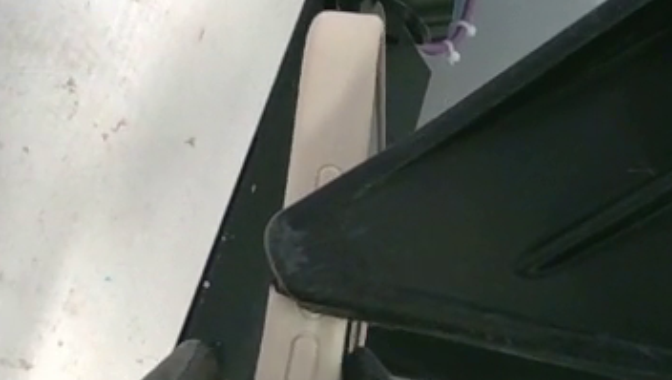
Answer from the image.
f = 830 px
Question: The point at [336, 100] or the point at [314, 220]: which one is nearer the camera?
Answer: the point at [314, 220]

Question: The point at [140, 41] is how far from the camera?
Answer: ~35.4 cm

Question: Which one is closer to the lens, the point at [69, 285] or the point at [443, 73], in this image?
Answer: the point at [69, 285]

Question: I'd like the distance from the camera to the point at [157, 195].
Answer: ~36.3 cm

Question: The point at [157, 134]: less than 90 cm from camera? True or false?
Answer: true

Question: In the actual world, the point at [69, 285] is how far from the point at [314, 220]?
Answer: ~22.9 cm

